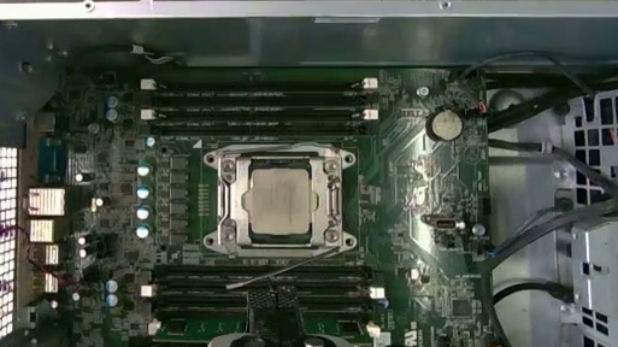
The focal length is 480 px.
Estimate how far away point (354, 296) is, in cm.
31.4
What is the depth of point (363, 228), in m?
0.323
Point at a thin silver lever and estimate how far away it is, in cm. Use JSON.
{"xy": [278, 272], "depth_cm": 31.8}
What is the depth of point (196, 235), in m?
0.324
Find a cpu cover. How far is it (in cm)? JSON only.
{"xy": [278, 159], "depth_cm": 32.3}
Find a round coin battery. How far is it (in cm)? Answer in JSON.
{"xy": [447, 123], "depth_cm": 32.1}
